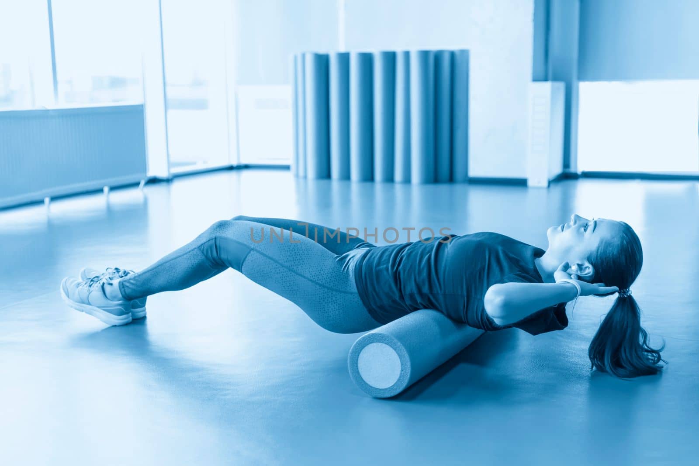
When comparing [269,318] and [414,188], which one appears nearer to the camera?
[269,318]

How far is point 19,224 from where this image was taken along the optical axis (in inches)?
195

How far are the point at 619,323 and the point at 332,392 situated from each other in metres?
0.83

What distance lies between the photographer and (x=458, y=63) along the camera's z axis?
705cm

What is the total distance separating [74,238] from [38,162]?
5.64 ft

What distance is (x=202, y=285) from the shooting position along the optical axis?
332 cm

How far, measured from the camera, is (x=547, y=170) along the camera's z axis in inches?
262

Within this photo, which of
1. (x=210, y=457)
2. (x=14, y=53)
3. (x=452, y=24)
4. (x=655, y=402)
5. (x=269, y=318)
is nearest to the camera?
(x=210, y=457)

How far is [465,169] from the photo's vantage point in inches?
283

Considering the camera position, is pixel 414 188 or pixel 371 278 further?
pixel 414 188

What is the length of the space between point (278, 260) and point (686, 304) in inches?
68.3

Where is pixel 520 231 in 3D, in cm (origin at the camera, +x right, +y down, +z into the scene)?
(103, -1, 441)

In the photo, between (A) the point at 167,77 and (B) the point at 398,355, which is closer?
(B) the point at 398,355

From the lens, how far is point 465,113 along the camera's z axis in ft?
23.3

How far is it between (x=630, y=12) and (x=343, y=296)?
5861 mm

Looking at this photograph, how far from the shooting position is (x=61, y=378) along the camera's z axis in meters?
2.19

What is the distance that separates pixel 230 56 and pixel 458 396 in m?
6.99

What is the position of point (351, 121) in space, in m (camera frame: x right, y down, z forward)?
(0.02, -1.11, 7.26)

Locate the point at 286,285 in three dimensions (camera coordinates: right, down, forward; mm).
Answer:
(-187, 154, 2172)

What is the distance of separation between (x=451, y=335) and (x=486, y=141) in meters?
5.01

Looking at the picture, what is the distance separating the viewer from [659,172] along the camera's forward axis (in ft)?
23.6

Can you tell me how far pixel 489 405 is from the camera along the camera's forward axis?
197cm

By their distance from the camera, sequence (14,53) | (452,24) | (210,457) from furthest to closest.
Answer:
(452,24) → (14,53) → (210,457)
